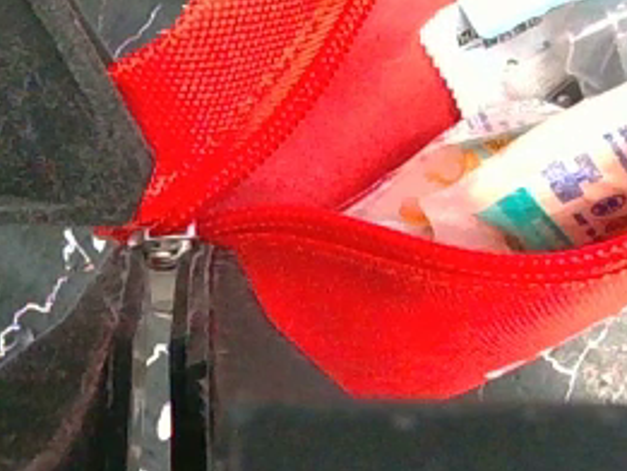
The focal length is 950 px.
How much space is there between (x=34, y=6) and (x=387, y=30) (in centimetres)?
7.7

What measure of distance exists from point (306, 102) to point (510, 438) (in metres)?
0.109

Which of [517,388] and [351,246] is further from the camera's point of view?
[517,388]

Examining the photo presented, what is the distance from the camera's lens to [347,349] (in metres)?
0.158

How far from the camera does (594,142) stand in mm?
153

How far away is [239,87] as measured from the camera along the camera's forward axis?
0.133 metres

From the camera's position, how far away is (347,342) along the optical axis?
0.157 metres

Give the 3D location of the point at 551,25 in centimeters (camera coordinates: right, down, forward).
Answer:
(4.1, -3.7, 16.7)

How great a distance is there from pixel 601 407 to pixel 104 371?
6.3 cm

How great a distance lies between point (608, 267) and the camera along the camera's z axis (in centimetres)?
14.0

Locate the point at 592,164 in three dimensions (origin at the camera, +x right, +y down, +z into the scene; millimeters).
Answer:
(44, -11, 153)

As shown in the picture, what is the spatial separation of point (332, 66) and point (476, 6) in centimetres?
4.1

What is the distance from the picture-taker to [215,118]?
0.133 meters

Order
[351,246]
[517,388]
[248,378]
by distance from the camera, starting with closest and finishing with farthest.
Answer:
[248,378]
[351,246]
[517,388]

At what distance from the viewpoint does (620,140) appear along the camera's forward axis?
0.497ft

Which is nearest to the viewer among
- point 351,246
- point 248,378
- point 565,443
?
point 565,443

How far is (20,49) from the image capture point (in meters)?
0.108

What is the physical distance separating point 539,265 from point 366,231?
0.025m

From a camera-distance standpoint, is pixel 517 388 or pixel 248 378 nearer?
pixel 248 378

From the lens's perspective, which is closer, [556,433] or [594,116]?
[556,433]

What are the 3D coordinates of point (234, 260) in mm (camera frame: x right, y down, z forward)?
(-11, 3, 134)

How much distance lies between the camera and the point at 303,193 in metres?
0.164
